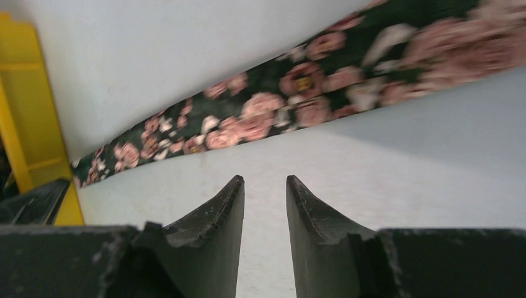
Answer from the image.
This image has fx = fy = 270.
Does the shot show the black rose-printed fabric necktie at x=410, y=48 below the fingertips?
No
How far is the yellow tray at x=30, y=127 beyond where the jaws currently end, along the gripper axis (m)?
0.150 m
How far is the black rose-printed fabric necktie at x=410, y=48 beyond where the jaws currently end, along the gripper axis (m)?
0.036 m
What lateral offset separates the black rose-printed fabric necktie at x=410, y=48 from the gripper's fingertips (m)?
Right: 0.070 m
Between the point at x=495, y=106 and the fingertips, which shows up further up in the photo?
The point at x=495, y=106
